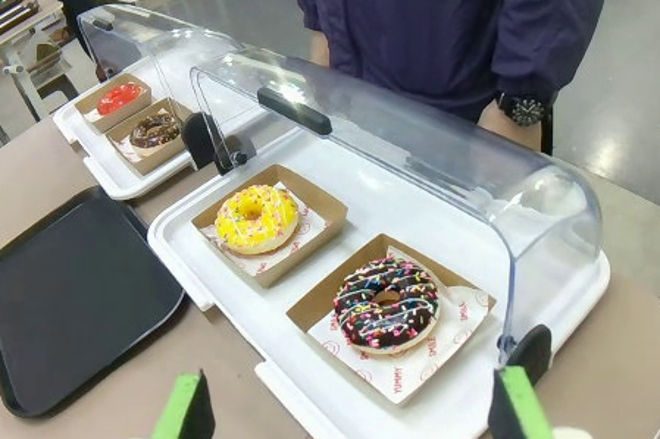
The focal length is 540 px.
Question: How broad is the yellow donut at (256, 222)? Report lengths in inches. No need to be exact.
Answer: In reality, the yellow donut at (256, 222) is 4 in wide.

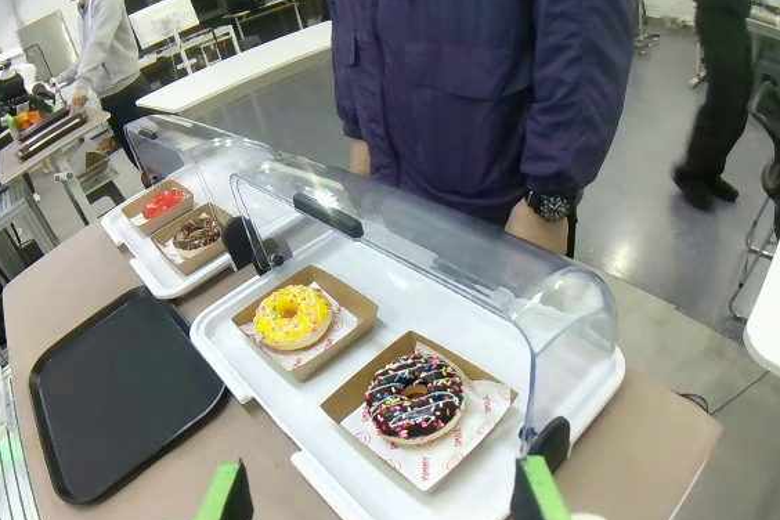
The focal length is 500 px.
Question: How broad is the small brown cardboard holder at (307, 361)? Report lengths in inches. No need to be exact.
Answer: In reality, the small brown cardboard holder at (307, 361) is 5 in wide.

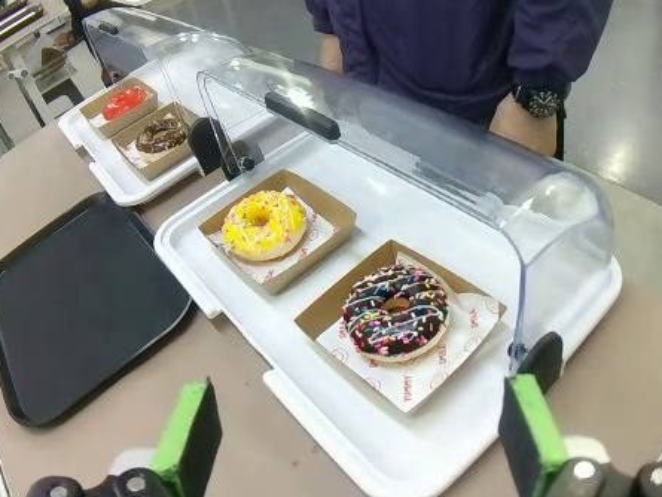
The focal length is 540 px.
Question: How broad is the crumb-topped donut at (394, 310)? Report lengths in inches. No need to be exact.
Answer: In reality, the crumb-topped donut at (394, 310) is 4 in wide.

